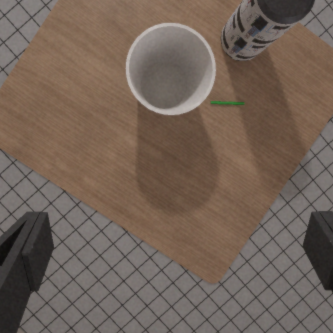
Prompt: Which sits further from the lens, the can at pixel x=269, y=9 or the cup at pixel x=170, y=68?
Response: cup

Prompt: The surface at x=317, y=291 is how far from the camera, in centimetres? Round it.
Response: 47

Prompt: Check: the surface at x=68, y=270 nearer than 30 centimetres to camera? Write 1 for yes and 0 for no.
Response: 0

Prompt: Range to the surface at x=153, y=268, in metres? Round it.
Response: 0.45

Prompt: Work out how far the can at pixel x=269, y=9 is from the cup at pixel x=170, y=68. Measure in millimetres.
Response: 149

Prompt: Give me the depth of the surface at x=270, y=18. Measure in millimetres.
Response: 320

